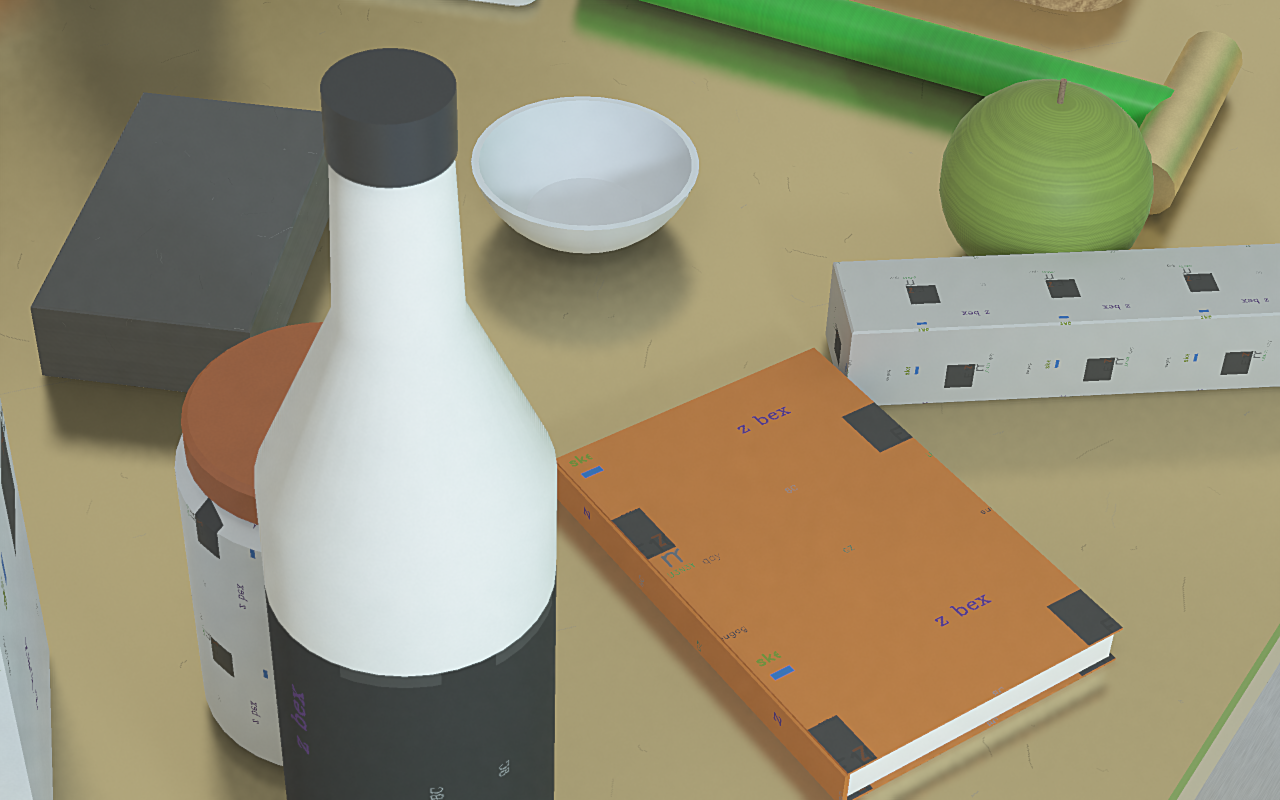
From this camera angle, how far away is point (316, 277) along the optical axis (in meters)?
0.959

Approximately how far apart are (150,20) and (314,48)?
79 millimetres

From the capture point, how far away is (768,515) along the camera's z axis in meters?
0.842

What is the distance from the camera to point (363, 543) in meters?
0.577

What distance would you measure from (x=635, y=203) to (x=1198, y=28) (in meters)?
0.301

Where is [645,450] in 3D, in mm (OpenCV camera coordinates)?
(2, 18, 865)

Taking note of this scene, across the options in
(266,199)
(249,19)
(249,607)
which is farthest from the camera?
(249,19)

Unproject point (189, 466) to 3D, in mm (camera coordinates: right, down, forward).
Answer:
(-133, 20, 713)

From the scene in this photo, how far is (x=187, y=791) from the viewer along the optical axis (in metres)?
0.763

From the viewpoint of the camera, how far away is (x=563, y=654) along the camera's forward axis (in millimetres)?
812

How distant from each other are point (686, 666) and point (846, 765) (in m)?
0.075

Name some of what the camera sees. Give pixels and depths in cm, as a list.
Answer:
- bottle (406, 487): 57.2 cm
- box (185, 242): 91.8 cm

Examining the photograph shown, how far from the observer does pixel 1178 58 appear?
3.484 feet

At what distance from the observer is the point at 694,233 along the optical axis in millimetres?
988

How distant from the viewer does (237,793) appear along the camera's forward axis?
2.503 feet

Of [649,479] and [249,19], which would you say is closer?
[649,479]

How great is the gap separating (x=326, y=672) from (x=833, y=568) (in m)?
0.260

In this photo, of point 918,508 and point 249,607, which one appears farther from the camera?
point 918,508
